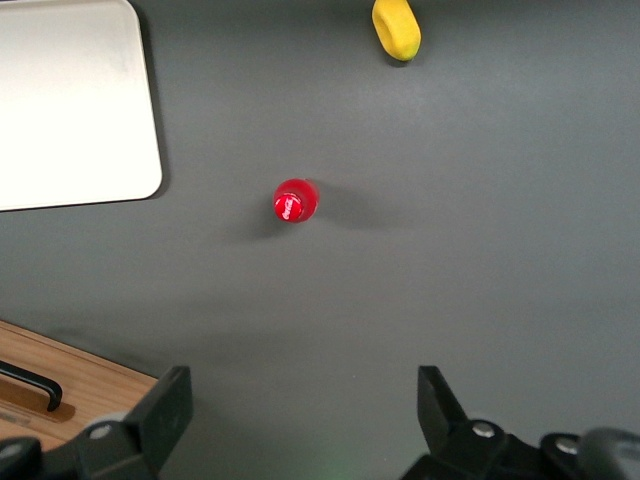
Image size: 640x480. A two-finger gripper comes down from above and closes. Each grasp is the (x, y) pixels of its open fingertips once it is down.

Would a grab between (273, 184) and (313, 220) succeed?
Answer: Yes

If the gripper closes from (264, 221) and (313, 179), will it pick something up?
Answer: Yes

